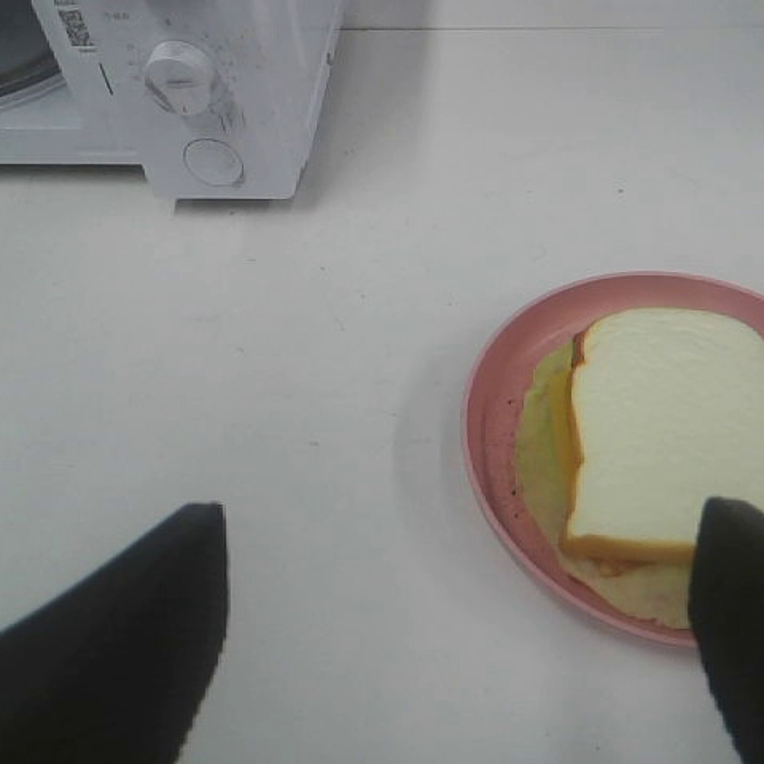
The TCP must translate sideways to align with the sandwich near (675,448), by 100 millimetres right.
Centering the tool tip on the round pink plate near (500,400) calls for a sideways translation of 28 millimetres right.
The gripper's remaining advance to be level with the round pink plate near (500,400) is 284 millimetres.
